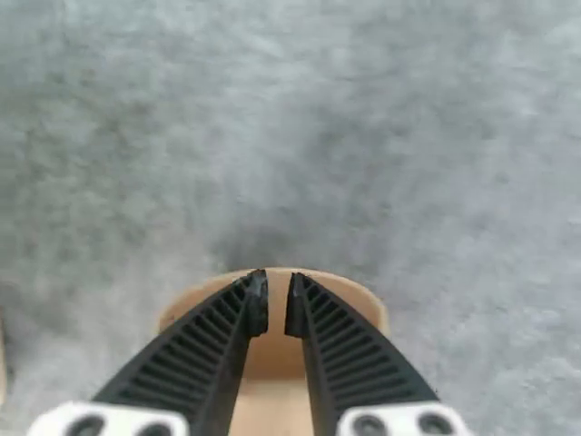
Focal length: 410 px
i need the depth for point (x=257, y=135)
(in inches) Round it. about 6 in
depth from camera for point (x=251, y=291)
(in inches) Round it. about 5 in
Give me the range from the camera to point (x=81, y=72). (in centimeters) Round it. about 15 cm
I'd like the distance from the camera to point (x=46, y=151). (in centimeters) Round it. about 15 cm
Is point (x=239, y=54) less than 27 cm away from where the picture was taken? yes
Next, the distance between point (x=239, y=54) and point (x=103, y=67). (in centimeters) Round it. about 5 cm
